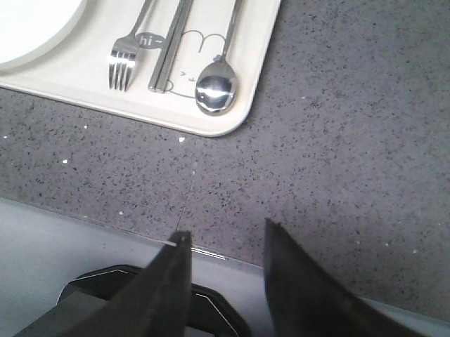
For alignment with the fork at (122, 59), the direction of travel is left.
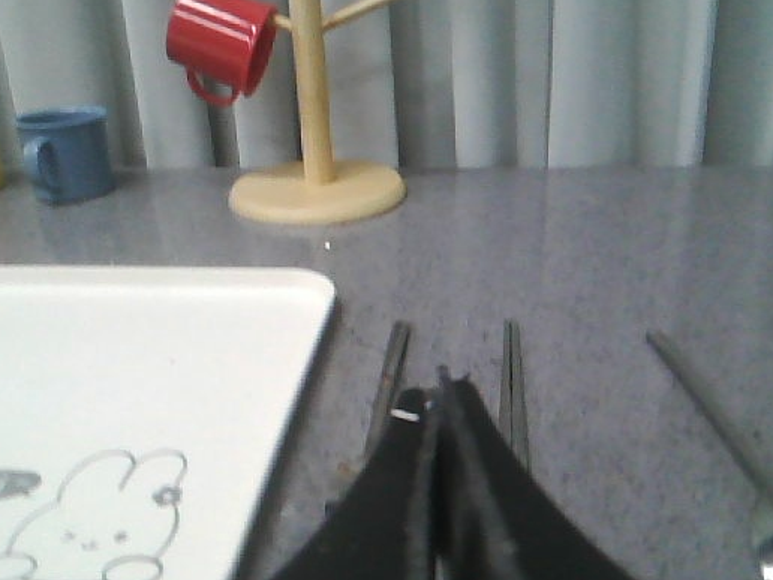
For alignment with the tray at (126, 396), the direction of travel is left.
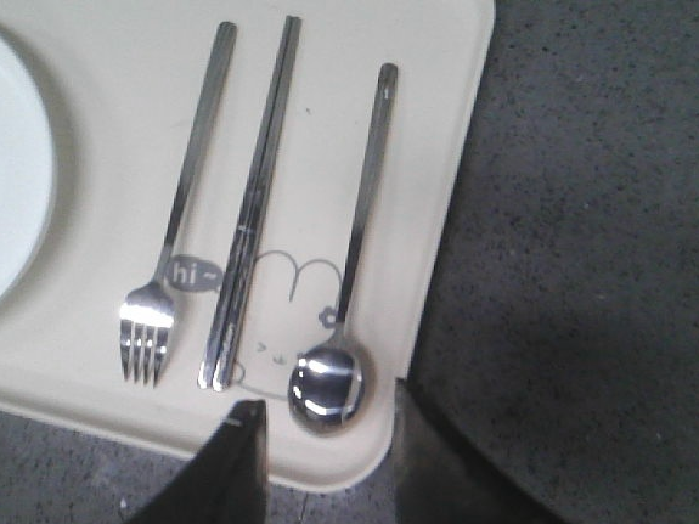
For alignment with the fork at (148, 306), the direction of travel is left.
